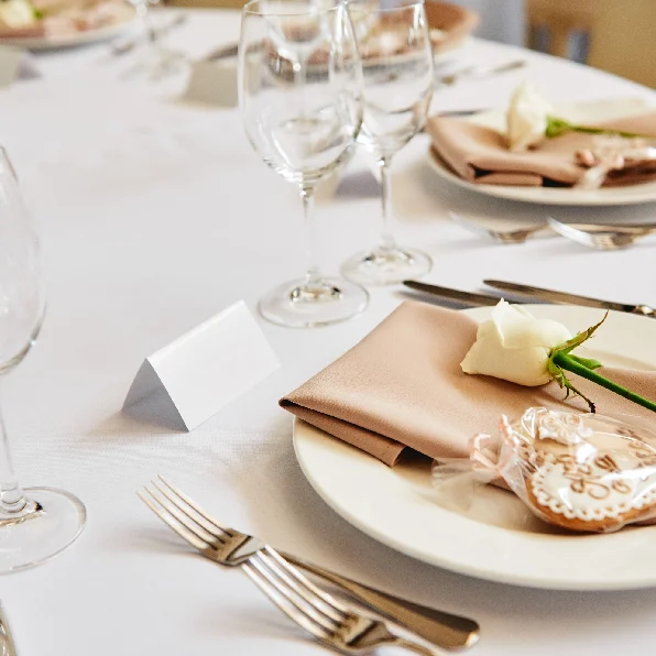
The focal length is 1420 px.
(1) What's the camera depth reading for the white place card located at (206, 367), in mm? Roughly is fine.
Solution: The white place card located at (206, 367) sits about 826 millimetres away.
(2) Please tell me the depth of the wine glass base located at (313, 303) as seen from the camera. (Unit: mm) Roughly is fine.
Solution: Close to 945 millimetres.
(3) How much does the wine glass base located at (313, 303) measure along its longest side, in mm? Roughly is fine.
Solution: Probably 74 millimetres.
(4) please estimate depth for the silver knife located at (452, 294)
(Unit: mm) Roughly is fine.
Solution: Roughly 922 millimetres.
(5) Guess the length of the white place card located at (206, 367). (Unit: mm) Roughly is fine.
Solution: around 92 millimetres
